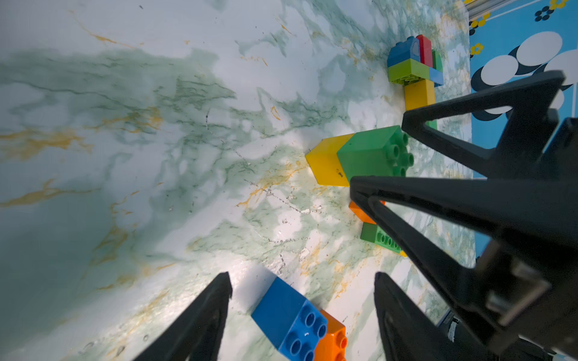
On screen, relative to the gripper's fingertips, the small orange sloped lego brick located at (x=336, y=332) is lower.
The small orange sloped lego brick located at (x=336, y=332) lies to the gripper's right.
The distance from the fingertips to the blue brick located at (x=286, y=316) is 2.4 inches.
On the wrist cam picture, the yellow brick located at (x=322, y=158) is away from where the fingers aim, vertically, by 0.7 inches up.
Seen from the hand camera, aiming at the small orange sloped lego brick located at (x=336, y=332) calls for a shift down.
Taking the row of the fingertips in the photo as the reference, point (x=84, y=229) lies above it.
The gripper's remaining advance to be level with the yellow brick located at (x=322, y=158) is 3.8 inches.
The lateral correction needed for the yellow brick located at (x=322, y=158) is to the right.
